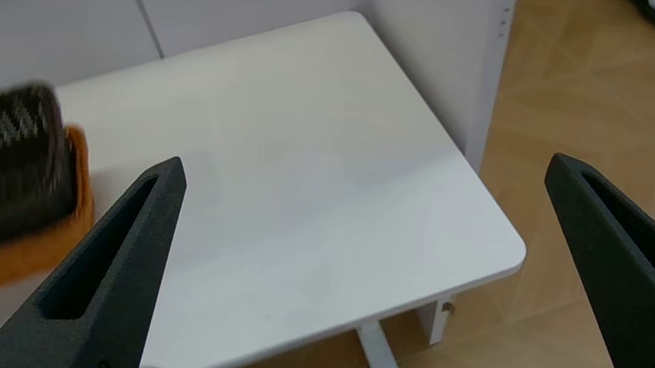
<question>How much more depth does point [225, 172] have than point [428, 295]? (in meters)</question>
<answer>Around 0.153 meters, I think.</answer>
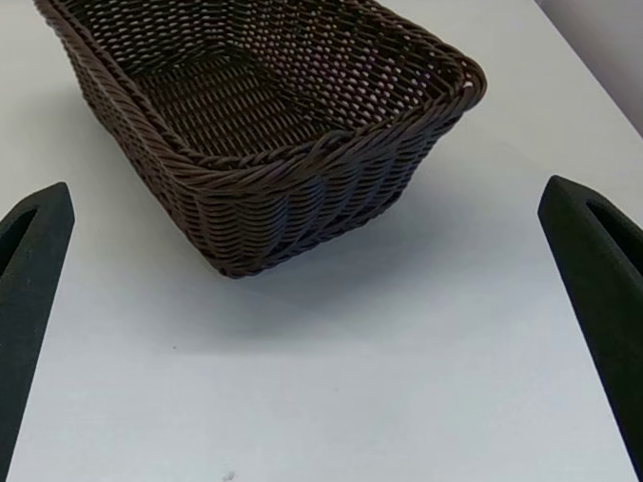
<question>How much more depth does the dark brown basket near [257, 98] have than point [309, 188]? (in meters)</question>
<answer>Around 0.175 meters, I think.</answer>
